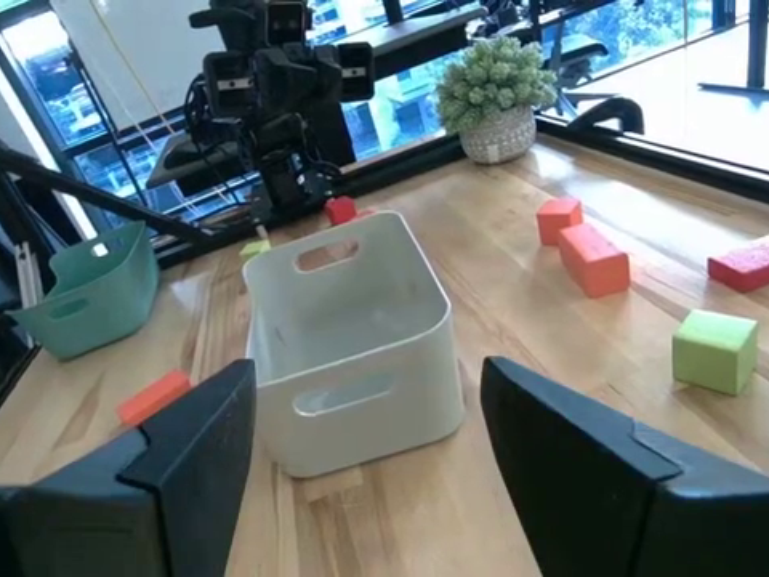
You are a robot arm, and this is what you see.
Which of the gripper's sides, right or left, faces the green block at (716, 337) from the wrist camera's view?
right
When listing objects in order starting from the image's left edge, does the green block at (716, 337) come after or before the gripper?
after
